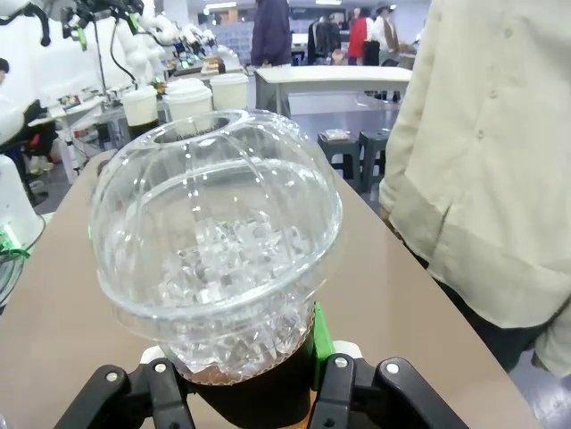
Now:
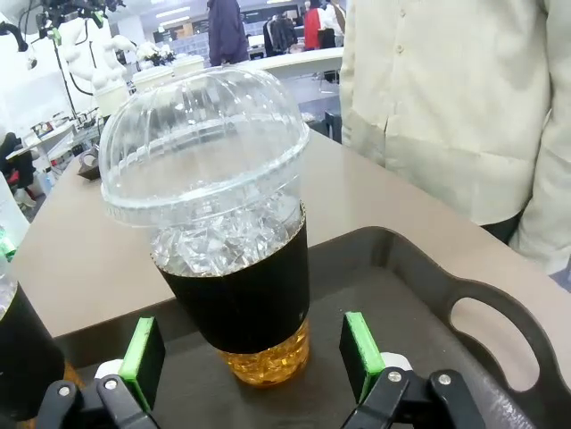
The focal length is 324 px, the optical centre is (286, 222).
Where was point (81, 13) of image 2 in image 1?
[115, 12]
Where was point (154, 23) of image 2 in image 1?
[200, 4]
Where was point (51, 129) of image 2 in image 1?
[78, 102]
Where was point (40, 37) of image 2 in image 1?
[63, 36]
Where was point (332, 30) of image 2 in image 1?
[377, 43]
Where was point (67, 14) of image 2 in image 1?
[97, 12]
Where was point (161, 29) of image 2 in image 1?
[206, 12]
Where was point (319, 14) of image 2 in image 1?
[368, 24]
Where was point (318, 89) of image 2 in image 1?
[354, 101]
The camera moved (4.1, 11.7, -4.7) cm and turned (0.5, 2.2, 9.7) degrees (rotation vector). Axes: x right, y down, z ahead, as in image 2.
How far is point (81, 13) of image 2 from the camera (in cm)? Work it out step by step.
Same point in image 1: (115, 12)
Lens distortion: too large to triangulate
Estimated depth ~ 45.5 cm
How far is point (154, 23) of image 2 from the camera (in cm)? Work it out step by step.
Same point in image 1: (200, 4)
Lens distortion: too large to triangulate
Estimated depth ~ 488.9 cm
